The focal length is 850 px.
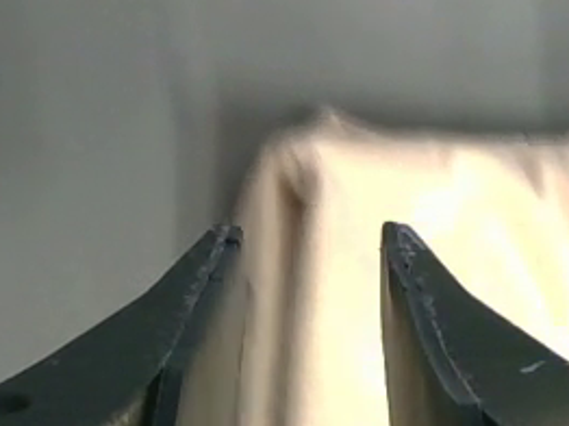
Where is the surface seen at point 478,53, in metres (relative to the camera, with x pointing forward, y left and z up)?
(0.267, -0.062, 0.051)

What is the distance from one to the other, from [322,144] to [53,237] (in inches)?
2.69

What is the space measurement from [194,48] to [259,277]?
0.198ft

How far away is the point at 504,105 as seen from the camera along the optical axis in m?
0.278

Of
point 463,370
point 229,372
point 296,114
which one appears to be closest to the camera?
point 463,370

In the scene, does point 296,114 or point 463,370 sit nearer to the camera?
point 463,370

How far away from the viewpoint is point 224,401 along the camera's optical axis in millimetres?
112

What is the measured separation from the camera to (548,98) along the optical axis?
29.0 cm

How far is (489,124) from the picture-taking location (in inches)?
10.84

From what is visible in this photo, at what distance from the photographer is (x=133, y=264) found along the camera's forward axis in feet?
0.690

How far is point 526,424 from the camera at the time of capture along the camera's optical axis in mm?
65

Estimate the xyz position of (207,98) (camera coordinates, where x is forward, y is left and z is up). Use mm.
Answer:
(214, 19, 29)

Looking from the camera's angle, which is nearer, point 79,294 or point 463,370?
point 463,370

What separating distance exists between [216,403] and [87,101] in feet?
0.362

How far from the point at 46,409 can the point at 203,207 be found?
0.147 metres

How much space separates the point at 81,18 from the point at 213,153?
0.048 m

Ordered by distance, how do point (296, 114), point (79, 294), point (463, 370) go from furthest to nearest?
1. point (296, 114)
2. point (79, 294)
3. point (463, 370)

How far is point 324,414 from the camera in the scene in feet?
0.743

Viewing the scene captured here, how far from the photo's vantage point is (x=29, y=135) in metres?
0.189

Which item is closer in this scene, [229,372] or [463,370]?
[463,370]

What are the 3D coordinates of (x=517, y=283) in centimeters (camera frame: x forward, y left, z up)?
(25.3, -6.9, -2.1)

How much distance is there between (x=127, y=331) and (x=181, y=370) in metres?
0.014

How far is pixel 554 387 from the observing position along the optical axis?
7.8 cm
